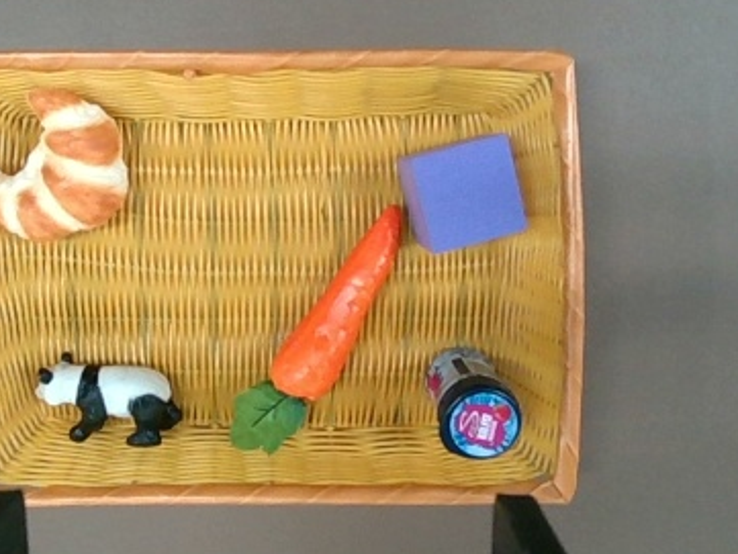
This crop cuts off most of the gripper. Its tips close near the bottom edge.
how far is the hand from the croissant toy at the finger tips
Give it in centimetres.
36.7 cm.
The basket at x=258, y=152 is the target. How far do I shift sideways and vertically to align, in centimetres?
2.4 cm left; 9.0 cm up.
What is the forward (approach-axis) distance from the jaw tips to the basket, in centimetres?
38.2 cm.
